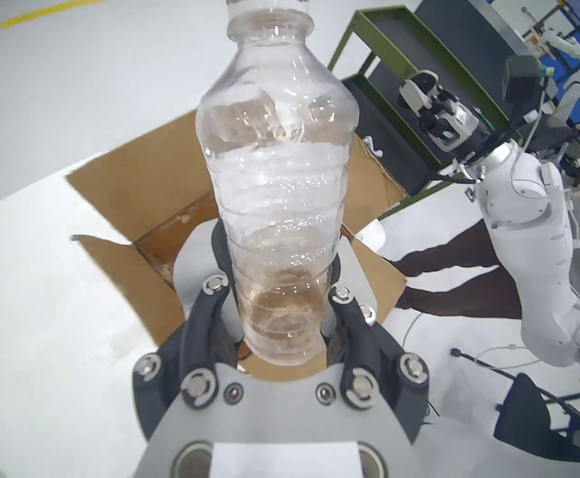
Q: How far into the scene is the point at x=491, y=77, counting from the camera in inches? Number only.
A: 36.0
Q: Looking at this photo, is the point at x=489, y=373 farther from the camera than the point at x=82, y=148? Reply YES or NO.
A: YES
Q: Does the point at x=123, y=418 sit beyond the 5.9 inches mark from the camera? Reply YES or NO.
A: YES
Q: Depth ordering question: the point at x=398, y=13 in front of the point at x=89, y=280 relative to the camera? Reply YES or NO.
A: NO
